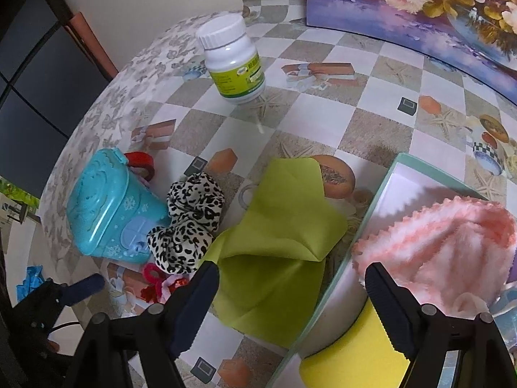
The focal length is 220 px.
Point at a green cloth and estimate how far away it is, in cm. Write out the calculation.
Pixel: (268, 258)
Endpoints: (236, 225), (324, 268)
Apparent span = √((324 - 236)² + (268 - 225)²) = 98 px
Actual span ≈ 7.5 cm
Distance from the camera = focal length × actual span / apparent span = 220 × 7.5 / 98 = 16.8 cm
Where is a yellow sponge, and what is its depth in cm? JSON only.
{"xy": [355, 376], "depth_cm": 10.5}
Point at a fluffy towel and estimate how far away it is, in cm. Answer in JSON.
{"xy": [451, 254], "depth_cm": 13.0}
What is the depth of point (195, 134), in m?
0.238
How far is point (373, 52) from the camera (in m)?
0.251
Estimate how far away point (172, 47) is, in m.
0.366
